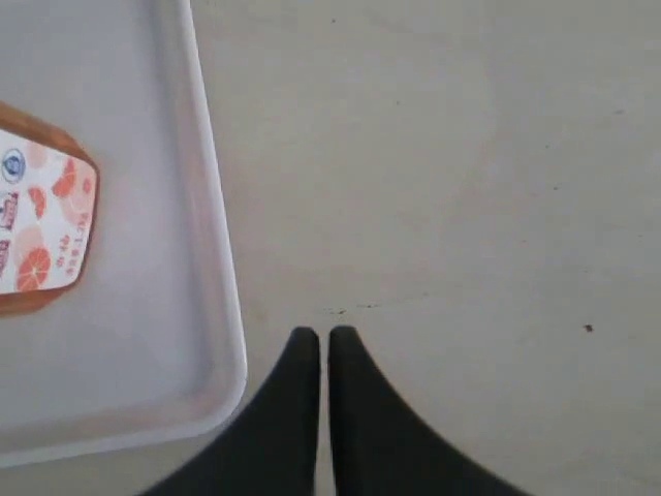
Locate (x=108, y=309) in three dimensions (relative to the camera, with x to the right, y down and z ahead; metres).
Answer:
(-0.116, 0.043, 0.271)

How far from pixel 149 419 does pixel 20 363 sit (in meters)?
0.07

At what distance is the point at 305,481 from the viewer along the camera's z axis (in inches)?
2.44

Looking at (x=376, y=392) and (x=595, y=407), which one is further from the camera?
(x=595, y=407)

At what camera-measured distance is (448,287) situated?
265 mm

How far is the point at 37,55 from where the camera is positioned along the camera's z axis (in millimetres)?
288

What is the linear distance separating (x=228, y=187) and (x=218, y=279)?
0.05 meters

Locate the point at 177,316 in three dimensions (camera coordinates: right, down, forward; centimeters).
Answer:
(-8.0, 4.7, 26.9)

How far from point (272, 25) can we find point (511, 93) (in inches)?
5.37

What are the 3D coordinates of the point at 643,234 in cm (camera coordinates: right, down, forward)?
(16.1, 0.3, 26.3)

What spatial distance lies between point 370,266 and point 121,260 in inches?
5.22

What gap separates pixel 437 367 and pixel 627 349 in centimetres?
9.5

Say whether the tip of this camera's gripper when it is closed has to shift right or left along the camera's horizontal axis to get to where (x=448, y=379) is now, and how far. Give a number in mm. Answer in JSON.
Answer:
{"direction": "right", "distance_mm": 62}

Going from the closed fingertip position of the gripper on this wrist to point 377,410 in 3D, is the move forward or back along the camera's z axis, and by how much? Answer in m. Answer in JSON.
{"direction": "back", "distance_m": 0.039}

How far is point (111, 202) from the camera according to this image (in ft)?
0.91

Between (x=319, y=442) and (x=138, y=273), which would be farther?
(x=138, y=273)

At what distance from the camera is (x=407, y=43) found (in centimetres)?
28.0

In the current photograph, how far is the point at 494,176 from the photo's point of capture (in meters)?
0.27

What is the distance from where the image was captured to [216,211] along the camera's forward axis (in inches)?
10.81

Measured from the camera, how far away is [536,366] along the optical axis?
0.26 m

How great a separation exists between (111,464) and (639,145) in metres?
0.32

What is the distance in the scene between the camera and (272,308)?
268 millimetres

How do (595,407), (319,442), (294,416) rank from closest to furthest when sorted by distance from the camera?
(294,416), (319,442), (595,407)

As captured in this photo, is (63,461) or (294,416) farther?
(63,461)

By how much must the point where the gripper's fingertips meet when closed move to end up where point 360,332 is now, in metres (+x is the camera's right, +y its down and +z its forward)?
(0.017, 0.022, 0.144)

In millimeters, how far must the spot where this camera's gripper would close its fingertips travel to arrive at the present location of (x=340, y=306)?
147

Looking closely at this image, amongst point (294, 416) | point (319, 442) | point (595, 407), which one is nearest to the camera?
point (294, 416)
